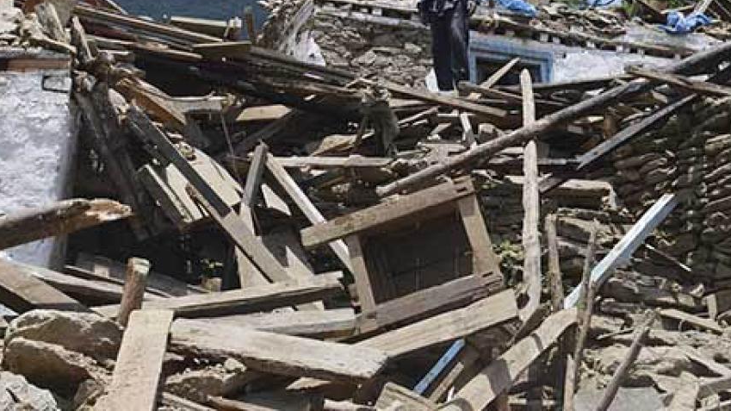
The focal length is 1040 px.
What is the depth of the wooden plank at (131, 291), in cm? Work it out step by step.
Endpoints: (139, 257), (125, 325)
Real size ~ 36.9 cm
Size in pixels = sqrt((139 - 125)**2 + (325 - 257)**2) = 69 px
Distance = focal length * real size / size in pixels = 1040 * 36.9 / 69 = 556.2 cm
